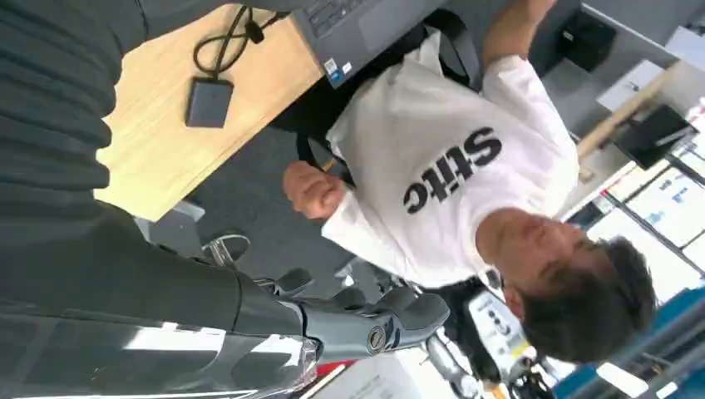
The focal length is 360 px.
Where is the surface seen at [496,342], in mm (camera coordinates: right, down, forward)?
(648, 632, 1615)

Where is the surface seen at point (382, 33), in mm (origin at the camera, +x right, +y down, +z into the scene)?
(45, -264, 562)

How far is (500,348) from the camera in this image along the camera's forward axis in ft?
5.254

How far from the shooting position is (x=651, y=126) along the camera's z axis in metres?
2.313

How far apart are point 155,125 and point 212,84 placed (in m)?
0.093

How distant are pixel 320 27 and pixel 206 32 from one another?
151 mm

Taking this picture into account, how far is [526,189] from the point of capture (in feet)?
2.059

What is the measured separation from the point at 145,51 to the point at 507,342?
172.5cm

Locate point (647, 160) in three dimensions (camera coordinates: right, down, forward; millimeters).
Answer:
(1875, -264, 2270)

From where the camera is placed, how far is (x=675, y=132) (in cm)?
223.2

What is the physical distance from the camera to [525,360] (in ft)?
5.325

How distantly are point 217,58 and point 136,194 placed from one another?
9.26 inches

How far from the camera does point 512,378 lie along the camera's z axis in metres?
1.600

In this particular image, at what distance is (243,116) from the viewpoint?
53.5 centimetres

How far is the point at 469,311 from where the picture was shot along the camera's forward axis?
1.699m

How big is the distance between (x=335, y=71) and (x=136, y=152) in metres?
0.307

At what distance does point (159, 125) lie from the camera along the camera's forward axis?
1.525 ft

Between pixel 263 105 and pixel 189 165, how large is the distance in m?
0.143
